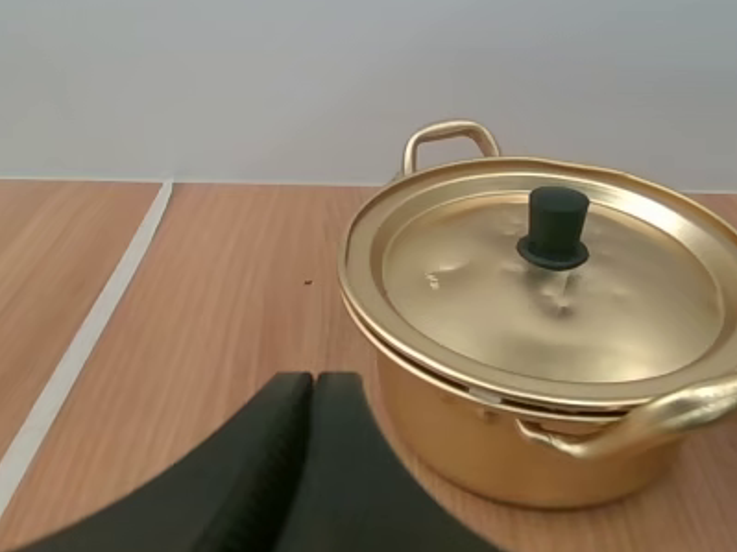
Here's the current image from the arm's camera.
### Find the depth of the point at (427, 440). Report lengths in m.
0.274 metres

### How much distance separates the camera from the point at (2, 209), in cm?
46.3 centimetres

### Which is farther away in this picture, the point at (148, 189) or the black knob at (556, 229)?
The point at (148, 189)

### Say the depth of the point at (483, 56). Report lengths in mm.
437 millimetres

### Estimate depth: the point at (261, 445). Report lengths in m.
0.095 metres

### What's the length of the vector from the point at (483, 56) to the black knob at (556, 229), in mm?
208 millimetres

